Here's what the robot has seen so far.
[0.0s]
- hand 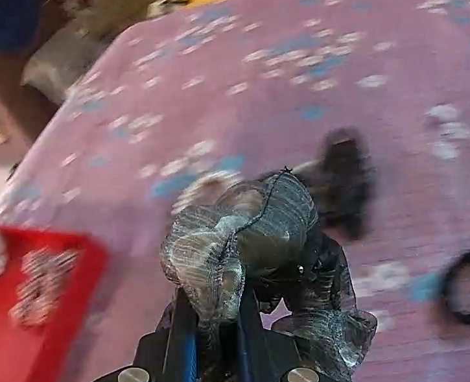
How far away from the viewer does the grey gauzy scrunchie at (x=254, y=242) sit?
10.9 centimetres
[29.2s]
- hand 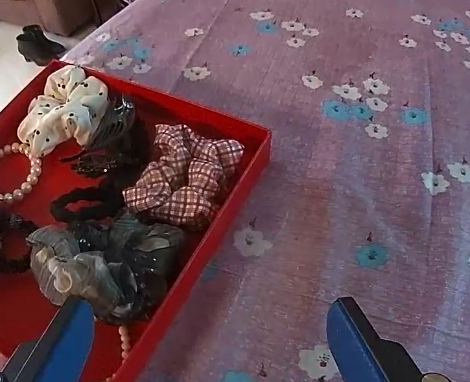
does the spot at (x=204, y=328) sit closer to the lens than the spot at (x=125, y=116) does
Yes
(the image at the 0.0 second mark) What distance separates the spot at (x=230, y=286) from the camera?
10.5 centimetres
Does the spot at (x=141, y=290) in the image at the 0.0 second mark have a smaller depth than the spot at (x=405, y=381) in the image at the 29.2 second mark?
No
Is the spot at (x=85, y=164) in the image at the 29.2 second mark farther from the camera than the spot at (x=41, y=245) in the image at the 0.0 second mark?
No
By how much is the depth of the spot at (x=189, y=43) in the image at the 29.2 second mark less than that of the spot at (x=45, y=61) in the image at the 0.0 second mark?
120.6 centimetres
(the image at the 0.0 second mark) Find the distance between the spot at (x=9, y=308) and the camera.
37.0 centimetres
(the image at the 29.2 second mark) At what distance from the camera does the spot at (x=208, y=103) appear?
36.5 centimetres
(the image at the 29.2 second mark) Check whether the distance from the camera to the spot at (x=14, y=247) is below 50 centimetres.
Yes
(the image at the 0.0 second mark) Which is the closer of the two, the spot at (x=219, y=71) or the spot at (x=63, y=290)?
The spot at (x=63, y=290)
